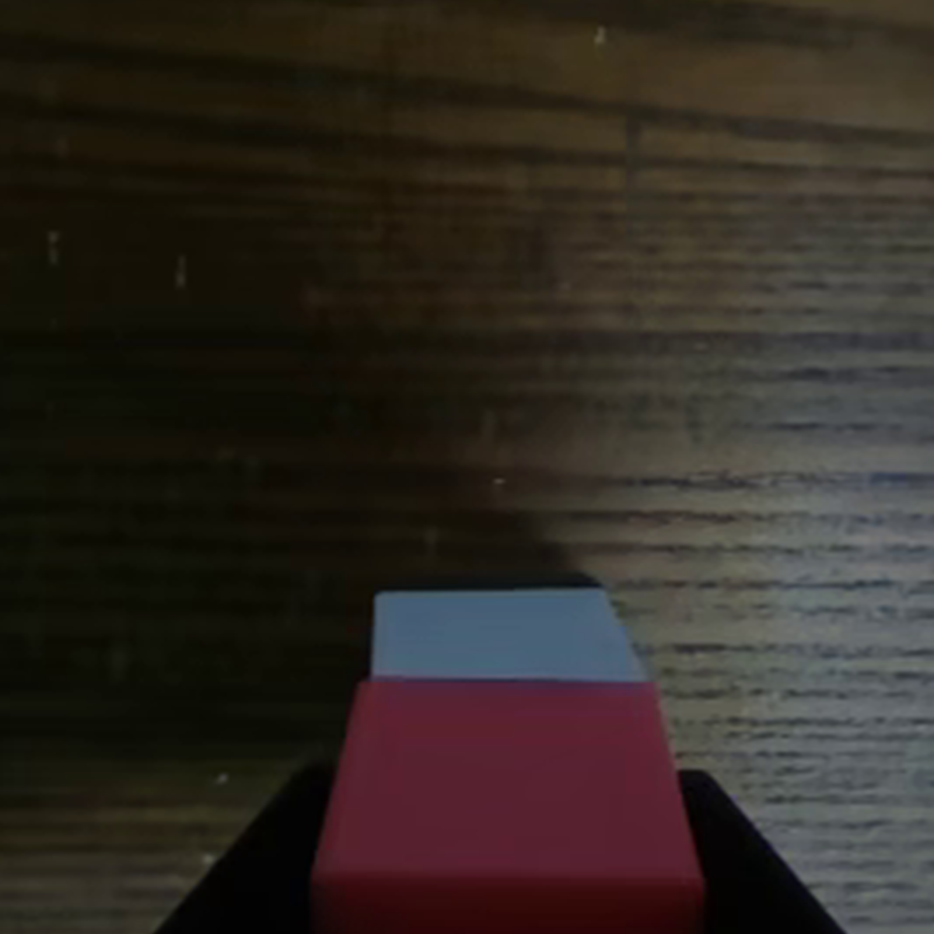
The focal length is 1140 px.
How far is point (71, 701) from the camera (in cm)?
12.6
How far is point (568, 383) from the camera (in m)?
0.125
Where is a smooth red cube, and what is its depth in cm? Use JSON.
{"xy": [508, 869], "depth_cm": 7.6}
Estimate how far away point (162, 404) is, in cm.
12.1
